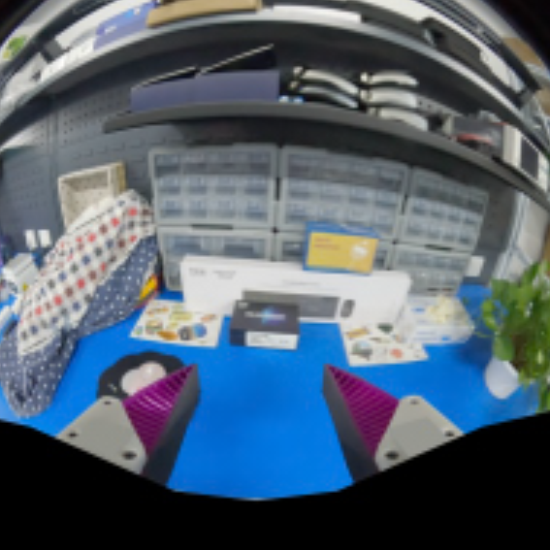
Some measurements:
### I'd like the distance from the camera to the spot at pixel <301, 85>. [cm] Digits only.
36.6

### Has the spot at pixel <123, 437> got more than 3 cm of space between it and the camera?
yes

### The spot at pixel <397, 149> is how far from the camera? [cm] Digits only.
58.5

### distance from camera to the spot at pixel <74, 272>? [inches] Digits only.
17.3

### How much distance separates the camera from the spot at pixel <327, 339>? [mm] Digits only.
567

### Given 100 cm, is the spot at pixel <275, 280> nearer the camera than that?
yes

